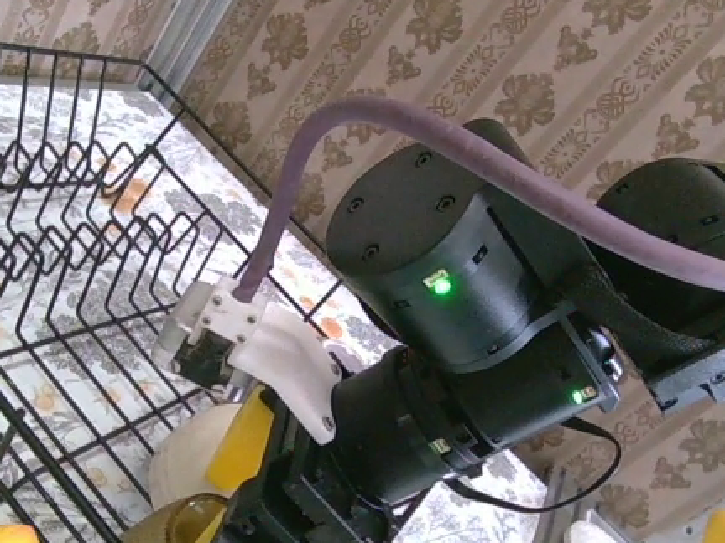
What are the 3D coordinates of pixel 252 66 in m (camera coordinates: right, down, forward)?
(-0.143, -0.266, 0.863)

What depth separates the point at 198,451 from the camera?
38.3cm

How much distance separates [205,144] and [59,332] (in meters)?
0.438

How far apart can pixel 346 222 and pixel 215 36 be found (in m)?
0.743

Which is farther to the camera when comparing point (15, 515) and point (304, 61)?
point (304, 61)

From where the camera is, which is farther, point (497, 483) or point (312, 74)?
point (312, 74)

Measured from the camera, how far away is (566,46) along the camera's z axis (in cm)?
71.4

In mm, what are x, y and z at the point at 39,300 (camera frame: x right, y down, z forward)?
(-242, 22, 483)

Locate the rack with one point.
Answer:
(14, 243)

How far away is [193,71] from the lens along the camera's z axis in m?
0.898

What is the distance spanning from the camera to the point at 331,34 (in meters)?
0.813

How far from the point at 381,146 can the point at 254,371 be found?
605mm

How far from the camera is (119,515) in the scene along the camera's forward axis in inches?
15.56

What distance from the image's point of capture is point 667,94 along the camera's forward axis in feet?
2.252

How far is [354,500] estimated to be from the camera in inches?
9.95

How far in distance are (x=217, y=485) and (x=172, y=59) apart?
688 mm

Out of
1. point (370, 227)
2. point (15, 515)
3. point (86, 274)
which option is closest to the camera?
point (370, 227)

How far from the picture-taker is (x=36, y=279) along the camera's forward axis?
0.453 m
